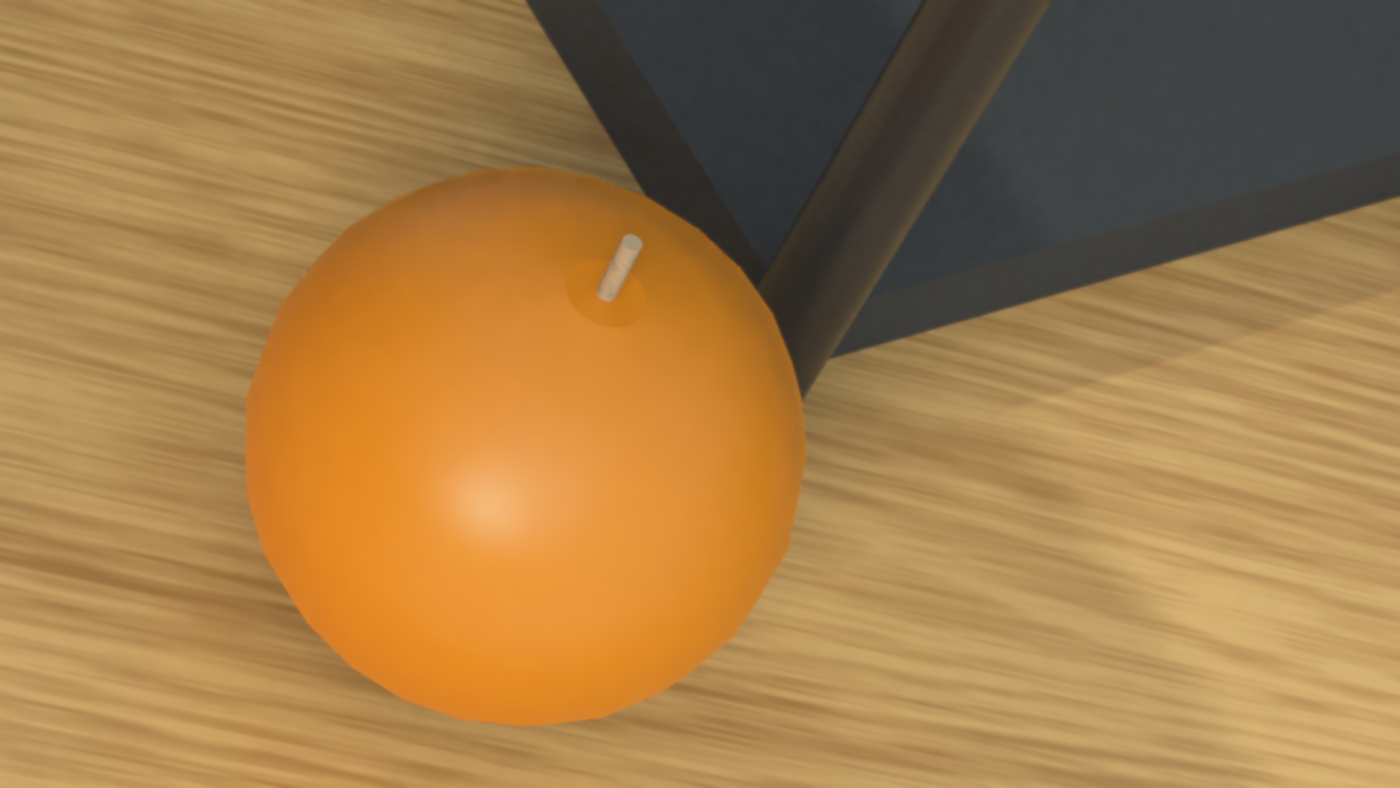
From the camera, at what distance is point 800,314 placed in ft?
1.540

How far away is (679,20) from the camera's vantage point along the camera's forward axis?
0.508m

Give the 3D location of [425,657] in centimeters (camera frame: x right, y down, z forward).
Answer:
(-3.4, 3.2, 40.4)

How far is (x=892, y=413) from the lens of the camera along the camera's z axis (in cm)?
49.8

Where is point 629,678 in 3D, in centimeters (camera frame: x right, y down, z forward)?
(-0.9, 3.6, 41.0)

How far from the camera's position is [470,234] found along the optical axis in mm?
405

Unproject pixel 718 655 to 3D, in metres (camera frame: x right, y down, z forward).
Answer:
(0.003, 0.037, 0.460)

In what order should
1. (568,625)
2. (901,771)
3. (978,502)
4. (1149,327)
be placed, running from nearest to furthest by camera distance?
(568,625), (901,771), (978,502), (1149,327)

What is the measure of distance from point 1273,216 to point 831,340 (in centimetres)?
10.4

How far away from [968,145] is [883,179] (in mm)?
71

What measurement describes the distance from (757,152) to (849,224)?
0.154ft

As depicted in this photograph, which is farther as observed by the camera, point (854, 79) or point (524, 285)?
point (854, 79)

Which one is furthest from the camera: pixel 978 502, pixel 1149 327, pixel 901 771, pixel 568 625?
pixel 1149 327

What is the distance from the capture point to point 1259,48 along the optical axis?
0.551 metres

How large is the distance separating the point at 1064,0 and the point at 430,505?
0.629ft

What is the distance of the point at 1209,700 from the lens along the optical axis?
0.486 metres

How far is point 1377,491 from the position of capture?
52.3 centimetres

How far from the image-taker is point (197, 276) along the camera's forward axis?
18.43 inches

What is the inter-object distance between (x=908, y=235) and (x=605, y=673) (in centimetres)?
11.7

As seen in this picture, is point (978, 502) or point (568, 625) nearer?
point (568, 625)

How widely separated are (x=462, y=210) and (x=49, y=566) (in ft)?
0.248

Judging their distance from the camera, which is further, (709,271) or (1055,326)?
(1055,326)

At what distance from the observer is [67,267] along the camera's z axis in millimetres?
461
